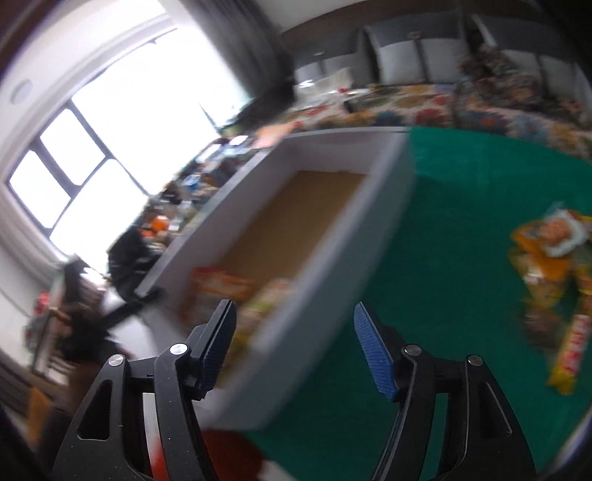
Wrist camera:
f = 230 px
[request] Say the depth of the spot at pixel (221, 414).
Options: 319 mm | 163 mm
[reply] 163 mm
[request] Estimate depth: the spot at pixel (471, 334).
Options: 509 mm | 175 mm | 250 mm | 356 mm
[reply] 175 mm
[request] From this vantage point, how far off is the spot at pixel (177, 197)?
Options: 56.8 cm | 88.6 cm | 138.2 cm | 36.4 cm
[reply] 88.6 cm
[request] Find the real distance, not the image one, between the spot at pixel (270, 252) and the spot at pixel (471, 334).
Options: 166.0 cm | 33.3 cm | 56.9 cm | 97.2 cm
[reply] 33.3 cm
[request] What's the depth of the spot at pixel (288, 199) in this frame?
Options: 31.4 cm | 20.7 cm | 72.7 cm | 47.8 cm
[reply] 47.8 cm
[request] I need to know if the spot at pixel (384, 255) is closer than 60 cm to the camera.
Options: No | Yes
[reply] Yes
